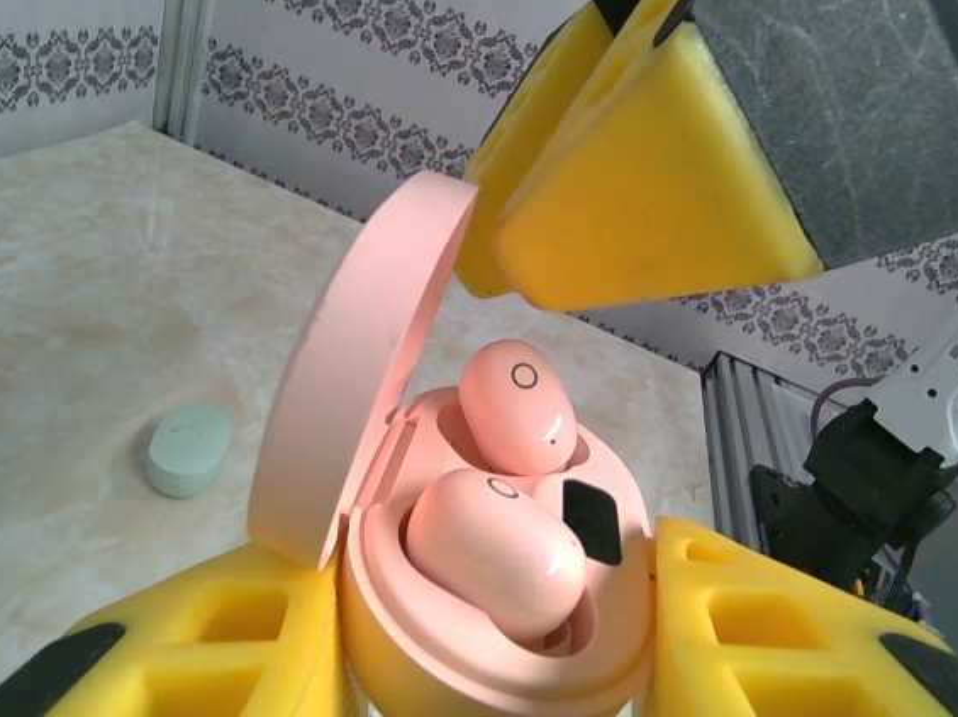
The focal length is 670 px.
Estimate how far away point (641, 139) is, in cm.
8.0
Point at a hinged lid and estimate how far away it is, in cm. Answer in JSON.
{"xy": [348, 370], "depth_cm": 6.6}
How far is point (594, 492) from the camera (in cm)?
9.5
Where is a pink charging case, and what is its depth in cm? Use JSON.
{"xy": [348, 455], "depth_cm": 6.7}
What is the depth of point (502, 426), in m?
0.096
